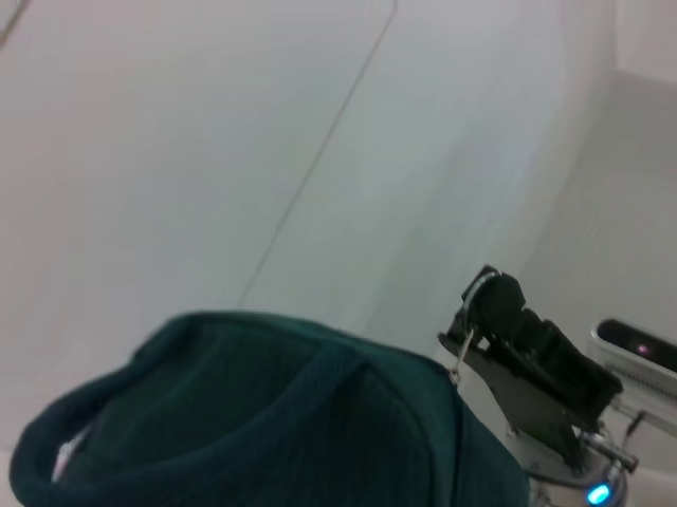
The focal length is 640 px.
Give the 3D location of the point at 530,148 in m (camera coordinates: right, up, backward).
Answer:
(0.387, 0.211, -1.262)

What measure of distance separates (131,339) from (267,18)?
1.042 feet

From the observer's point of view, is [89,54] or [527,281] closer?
[89,54]

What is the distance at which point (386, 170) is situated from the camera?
850mm

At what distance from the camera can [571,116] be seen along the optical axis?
1.396 m

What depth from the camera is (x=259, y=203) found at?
667mm

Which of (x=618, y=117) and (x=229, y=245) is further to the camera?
(x=618, y=117)

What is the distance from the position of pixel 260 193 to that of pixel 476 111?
0.484m

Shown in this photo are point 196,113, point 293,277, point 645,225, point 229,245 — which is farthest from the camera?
point 645,225

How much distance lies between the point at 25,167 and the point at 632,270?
1416 millimetres

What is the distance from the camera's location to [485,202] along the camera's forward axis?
1.177 m

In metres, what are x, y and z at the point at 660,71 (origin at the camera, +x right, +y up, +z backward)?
(0.794, 0.449, -1.572)

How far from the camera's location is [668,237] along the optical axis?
5.004 ft

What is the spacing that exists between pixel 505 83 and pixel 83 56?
765mm

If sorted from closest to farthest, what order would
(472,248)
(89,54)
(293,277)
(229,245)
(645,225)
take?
(89,54) → (229,245) → (293,277) → (472,248) → (645,225)

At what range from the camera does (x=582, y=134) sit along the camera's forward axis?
4.977ft

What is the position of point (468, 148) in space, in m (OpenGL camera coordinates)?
(0.217, 0.173, -1.032)

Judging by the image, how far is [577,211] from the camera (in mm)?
1589

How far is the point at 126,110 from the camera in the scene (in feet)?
1.642

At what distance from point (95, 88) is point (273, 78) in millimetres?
191

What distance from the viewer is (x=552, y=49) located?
3.821 feet

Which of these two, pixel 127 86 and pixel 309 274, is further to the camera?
pixel 309 274

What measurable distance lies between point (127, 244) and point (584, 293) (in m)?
1.261
